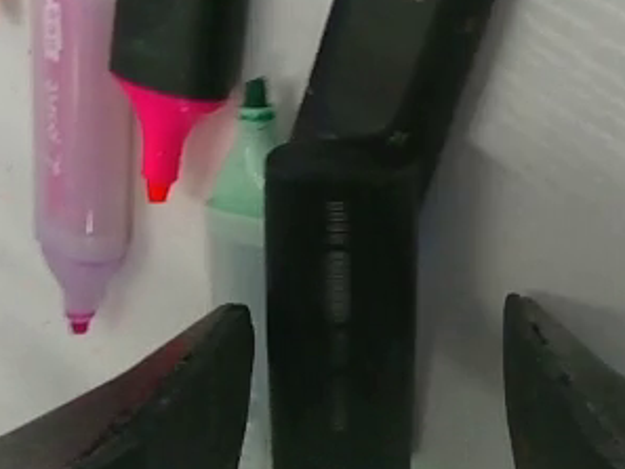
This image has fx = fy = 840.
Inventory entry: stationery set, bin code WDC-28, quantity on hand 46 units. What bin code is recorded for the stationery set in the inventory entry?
The recorded bin code is WDC-28.
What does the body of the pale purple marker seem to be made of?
Translucent plastic
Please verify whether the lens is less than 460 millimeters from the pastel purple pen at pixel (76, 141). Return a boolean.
true
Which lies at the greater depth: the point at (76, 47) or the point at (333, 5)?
point at (76, 47)
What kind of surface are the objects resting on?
The objects are resting on a plain, light-coloured surface that appears white or pale grey.
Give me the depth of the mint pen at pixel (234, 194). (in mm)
163
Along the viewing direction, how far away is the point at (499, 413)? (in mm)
154
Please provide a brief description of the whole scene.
Several markers with differently coloured tips lie close together on a pale surface, alongside dark, elongated objects. A black, roughly rectangular object occupies the centre of the view. The dark fingers of a gripper extend into the frame from the lower left and lower right.
